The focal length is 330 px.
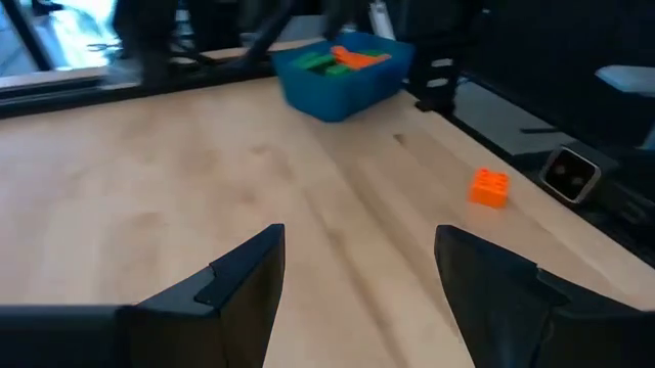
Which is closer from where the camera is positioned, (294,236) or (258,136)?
(294,236)

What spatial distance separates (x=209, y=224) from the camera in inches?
12.07

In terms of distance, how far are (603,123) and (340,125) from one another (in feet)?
6.307

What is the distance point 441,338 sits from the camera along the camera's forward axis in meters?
0.224

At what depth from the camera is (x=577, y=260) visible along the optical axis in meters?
0.276

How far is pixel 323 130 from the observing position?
0.437 metres

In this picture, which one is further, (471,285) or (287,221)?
(287,221)

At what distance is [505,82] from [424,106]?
215.7 centimetres

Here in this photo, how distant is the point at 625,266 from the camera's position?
0.270 meters

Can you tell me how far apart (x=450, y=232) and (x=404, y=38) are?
0.671 m

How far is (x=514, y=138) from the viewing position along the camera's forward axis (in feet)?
6.040

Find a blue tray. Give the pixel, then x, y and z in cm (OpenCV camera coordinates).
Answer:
[343,71], at (1.7, -15.4, 44.0)

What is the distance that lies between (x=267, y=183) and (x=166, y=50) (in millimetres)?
317

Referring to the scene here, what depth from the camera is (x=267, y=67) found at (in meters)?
0.568

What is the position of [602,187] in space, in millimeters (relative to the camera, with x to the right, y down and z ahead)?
(248, 0, 299)

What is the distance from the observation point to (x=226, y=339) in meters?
0.063

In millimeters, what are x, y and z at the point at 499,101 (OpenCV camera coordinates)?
(1140, -575, 2213)

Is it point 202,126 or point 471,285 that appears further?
point 202,126
